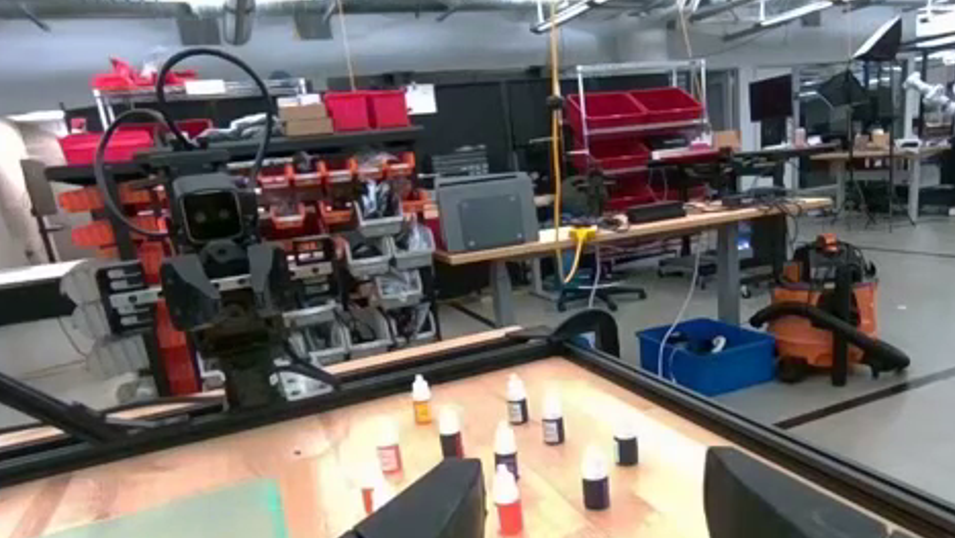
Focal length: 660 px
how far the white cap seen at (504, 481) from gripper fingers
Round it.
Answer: 35 centimetres
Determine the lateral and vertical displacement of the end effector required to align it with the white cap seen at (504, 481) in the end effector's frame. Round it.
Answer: left: 3 centimetres, down: 18 centimetres
